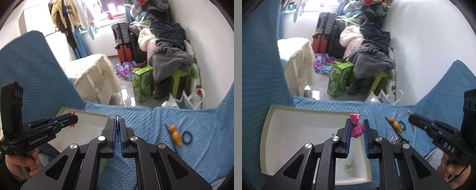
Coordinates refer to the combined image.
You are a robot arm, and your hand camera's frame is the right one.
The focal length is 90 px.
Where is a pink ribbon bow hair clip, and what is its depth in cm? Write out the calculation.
Pixel: (355, 126)
Opposite edges: (355, 113), (357, 138)
Size in the image = √((357 - 355)² + (138 - 113)²) = 25 px
Physical size ≈ 3.5 cm
Distance from the camera = focal length · physical size / size in the image = 90 · 3.5 / 25 = 12.6 cm
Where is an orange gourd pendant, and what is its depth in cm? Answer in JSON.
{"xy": [396, 124], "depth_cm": 36.8}
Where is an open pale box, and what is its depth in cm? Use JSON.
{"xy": [290, 128], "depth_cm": 23.1}
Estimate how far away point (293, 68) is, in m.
0.350
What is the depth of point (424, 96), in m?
0.485
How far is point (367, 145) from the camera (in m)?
0.077
